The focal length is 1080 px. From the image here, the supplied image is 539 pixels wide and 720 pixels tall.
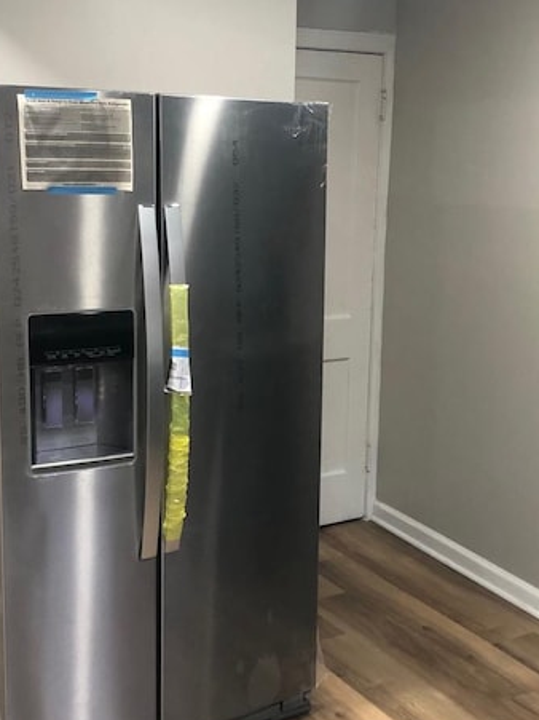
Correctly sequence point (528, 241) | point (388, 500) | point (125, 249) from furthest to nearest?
point (388, 500)
point (528, 241)
point (125, 249)

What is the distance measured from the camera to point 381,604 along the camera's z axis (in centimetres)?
396

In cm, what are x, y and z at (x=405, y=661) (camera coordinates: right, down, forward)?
(45, 99, 353)

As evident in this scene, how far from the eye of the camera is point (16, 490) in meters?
2.63

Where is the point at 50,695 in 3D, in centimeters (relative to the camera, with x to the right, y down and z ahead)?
(-54, 83, 275)

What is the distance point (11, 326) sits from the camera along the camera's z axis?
2.55 m

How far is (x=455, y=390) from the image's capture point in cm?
422

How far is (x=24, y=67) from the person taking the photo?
3.14 meters

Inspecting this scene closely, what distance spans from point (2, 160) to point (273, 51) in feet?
4.29

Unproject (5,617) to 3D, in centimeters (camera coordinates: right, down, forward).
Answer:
(-63, 62, 267)

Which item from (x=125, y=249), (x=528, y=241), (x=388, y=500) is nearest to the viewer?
(x=125, y=249)

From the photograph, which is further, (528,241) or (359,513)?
(359,513)

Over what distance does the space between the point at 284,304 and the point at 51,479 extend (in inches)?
29.4

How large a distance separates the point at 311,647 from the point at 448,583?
1.14 metres

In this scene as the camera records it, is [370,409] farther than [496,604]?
Yes

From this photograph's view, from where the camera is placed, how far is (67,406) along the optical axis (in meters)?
2.69

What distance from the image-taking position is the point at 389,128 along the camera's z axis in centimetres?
448

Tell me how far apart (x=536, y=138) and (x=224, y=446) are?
168 centimetres

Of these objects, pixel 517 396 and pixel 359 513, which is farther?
pixel 359 513

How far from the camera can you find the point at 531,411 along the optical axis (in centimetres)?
382

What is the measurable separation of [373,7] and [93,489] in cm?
253

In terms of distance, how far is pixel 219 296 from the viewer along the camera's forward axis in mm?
2777

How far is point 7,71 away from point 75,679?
5.47 feet
